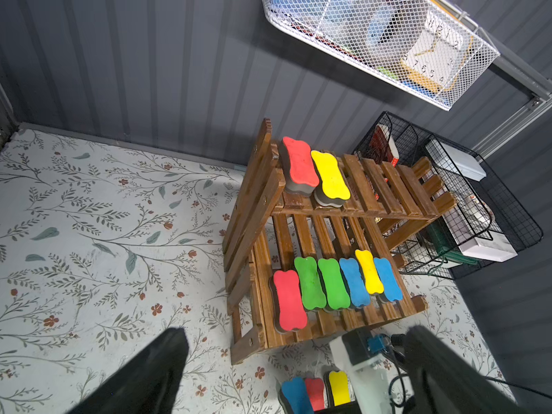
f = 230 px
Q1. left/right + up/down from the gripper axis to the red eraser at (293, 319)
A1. right: 0.1 in, down: 6.0 in

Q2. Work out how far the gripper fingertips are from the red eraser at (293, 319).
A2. ~7.9 in

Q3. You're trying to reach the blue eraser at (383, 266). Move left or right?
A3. right

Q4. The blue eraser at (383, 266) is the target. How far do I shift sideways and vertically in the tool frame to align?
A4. right: 6.2 in, down: 6.9 in

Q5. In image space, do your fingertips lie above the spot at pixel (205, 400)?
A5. yes

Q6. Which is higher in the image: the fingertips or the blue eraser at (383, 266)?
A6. the blue eraser at (383, 266)

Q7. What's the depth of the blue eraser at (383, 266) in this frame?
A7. ~15.6 in

